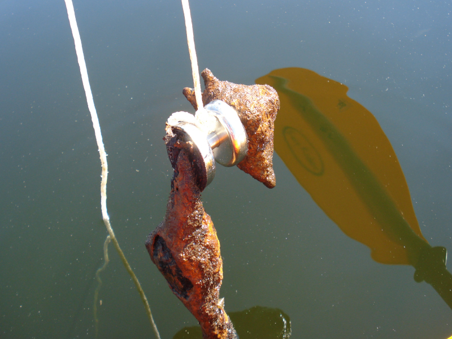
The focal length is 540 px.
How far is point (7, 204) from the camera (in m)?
0.53
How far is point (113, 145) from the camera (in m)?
0.57
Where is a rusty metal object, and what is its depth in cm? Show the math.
Pixel: (251, 118)
Endpoints: (206, 68), (275, 185)
Span in pixels = sqrt((275 - 206)^2 + (185 - 68)^2) = 136 px
Actual span ≈ 10.0 cm
Depth = focal length * actual span / span in pixels = 540 * 10.0 / 136 = 39.7 cm
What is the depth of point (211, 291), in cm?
37.0
